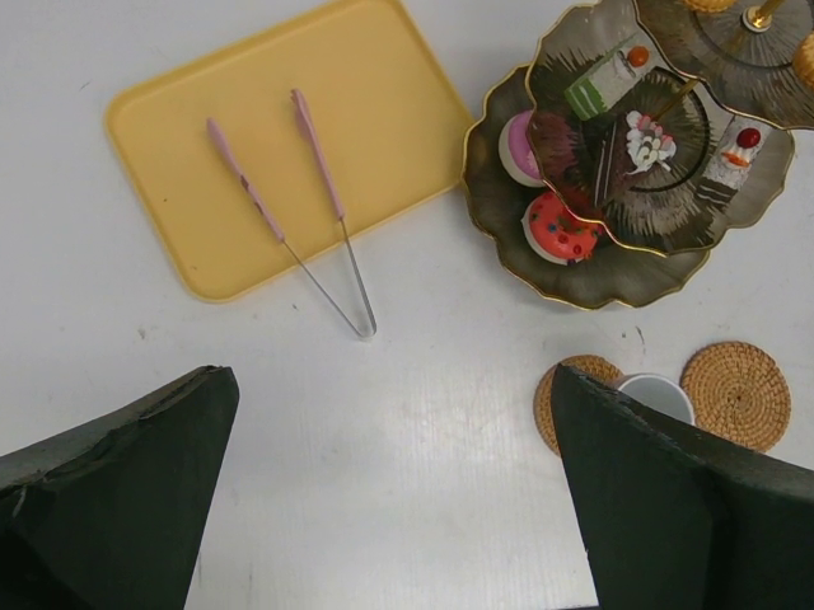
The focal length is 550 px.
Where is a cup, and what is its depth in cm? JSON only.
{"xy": [651, 388], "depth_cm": 41.9}
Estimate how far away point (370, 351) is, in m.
0.490
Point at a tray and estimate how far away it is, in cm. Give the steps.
Location: (349, 54)
Endpoints: (147, 211), (438, 63)
Size in pixels = sqrt((438 - 147)^2 + (211 - 63)^2) = 326 px
True size: about 30.9 cm
Depth = focal length * true size / size in pixels = 550 * 30.9 / 326 = 52.1 cm
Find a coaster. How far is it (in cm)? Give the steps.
Location: (734, 384)
Endpoints: (684, 369), (790, 413)
Size in pixels = sqrt((790 - 684)^2 + (413 - 369)^2) = 115 px
True size: about 11.0 cm
Depth = focal length * true size / size in pixels = 550 * 11.0 / 115 = 52.6 cm
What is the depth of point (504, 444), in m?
0.487
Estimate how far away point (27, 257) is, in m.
0.480
